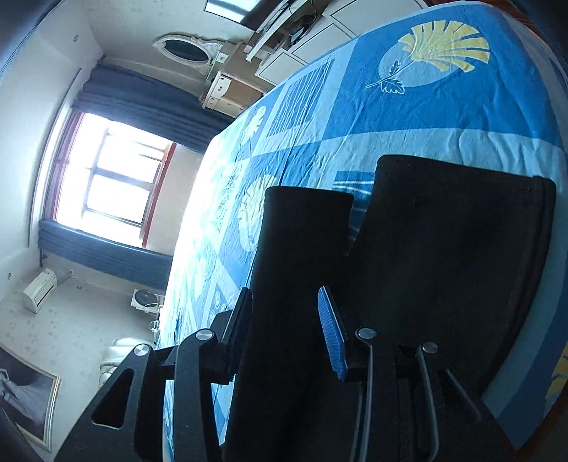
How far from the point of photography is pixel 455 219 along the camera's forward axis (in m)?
0.094

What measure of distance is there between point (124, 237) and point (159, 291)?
96.6cm

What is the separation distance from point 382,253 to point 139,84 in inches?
132.93

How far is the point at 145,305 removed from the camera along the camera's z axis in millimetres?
2262

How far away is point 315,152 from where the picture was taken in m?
0.236

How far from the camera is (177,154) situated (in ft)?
8.513

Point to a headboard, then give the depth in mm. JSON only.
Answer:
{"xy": [121, 352], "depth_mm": 1318}

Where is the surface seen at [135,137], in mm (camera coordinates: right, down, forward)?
(-2139, -1428, 2301)

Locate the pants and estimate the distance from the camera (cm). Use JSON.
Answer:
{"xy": [444, 242], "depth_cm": 9.8}

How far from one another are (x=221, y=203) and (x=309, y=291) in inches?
17.50

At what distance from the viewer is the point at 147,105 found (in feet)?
6.652

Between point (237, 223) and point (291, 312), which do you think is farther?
point (237, 223)

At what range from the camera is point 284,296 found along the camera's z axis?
0.516 ft

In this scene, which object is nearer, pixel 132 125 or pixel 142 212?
pixel 132 125

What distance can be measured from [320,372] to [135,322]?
9.593 feet

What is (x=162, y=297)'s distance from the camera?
2.542m

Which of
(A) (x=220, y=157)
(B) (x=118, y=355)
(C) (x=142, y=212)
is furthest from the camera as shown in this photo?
(C) (x=142, y=212)

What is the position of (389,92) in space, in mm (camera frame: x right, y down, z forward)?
(100, -140, 158)

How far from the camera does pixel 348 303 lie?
14.6cm
